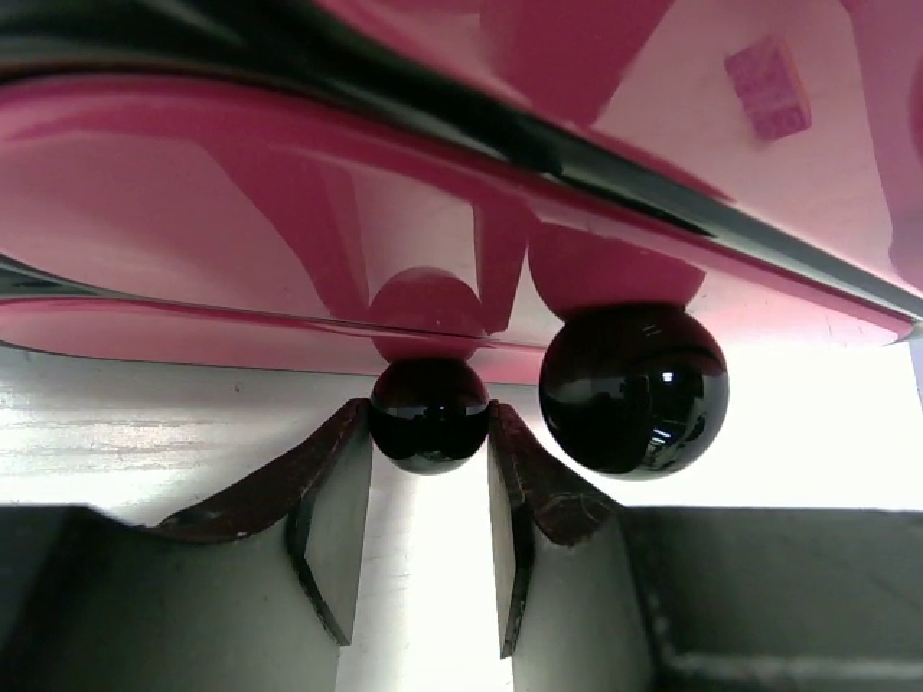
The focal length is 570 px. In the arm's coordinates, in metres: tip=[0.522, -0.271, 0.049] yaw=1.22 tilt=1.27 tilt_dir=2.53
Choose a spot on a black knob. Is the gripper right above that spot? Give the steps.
Black knob: at (632, 382)
Going straight down, the gripper lands at: (430, 415)
Gap right in the picture ≈ -0.011 m (measured parallel to the ground, though from here the point appears right of the landing spot)
Gap up in the picture ≈ -0.006 m (measured parallel to the ground, though from here the point appears above the landing spot)
Picture right, in the arm's axes = (cos(yaw), sin(yaw)) = (cos(1.22), sin(1.22)) = (0.344, 0.939)
Picture up, in the arm's axes = (-sin(yaw), cos(yaw)) = (-0.939, 0.344)
Move = gap right × picture right + gap up × picture up = -0.011 × (0.344, 0.939) + (-0.006) × (-0.939, 0.344) = (0.002, -0.012) m
Target = tip + move = (0.522, -0.271) + (0.002, -0.012) = (0.524, -0.283) m
Length of the move = √(0.002² + (-0.012)²) = 0.012 m
Lined up (within 0.02 m)? 0.012 < 0.02, so yes
